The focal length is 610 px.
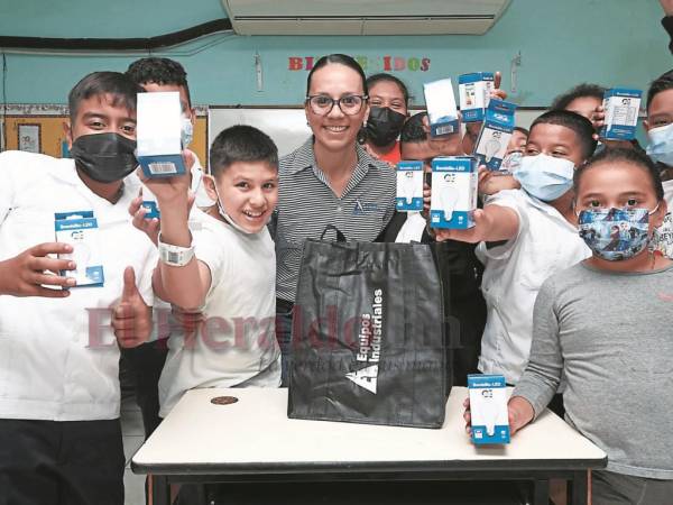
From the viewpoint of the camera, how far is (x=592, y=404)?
141 cm

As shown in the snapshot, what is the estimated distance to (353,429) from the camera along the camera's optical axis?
4.45ft

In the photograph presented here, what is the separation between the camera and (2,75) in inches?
174

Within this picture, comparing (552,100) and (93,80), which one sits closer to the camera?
(93,80)

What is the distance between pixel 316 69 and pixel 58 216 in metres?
1.06

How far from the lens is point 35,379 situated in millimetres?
1487

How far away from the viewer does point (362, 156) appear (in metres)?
2.10

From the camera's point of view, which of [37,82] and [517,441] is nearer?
[517,441]

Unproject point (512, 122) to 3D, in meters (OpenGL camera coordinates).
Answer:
(0.51, 0.38, -1.77)

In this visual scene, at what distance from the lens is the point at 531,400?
1435 millimetres

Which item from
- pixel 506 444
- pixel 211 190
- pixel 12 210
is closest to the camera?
pixel 506 444

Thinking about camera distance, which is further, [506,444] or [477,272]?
[477,272]

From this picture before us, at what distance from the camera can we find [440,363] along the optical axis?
1.38m

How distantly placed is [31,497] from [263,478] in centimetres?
67

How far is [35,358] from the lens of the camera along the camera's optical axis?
1.48 metres

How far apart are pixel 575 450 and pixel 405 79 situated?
142 inches

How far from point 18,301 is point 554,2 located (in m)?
4.22

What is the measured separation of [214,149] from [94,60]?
3.19 metres

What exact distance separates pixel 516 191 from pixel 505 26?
297 cm

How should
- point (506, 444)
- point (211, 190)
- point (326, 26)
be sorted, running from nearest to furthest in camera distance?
1. point (506, 444)
2. point (211, 190)
3. point (326, 26)

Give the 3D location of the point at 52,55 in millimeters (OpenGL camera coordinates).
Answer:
(-2074, 1436, -4430)

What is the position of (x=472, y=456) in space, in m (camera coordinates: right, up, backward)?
(0.27, -0.41, -1.22)

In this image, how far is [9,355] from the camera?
1.48 meters
